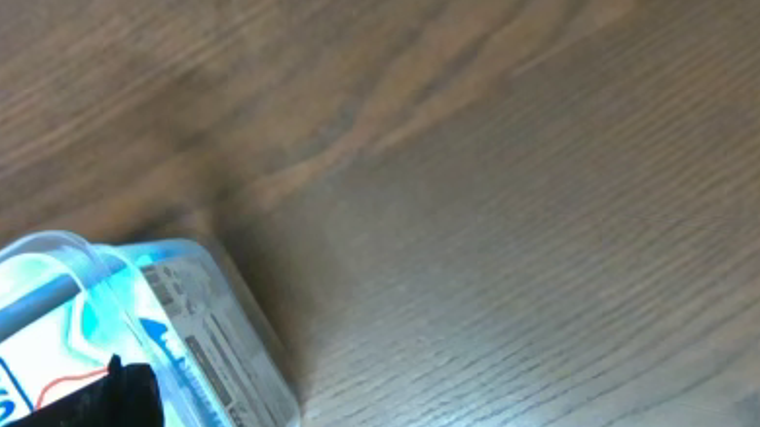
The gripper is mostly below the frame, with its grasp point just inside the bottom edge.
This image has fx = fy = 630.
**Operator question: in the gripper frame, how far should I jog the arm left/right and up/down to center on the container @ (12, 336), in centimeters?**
Shift 20.6 cm to the left and 10.5 cm down.

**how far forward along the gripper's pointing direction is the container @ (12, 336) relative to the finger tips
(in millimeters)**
154 mm ahead.

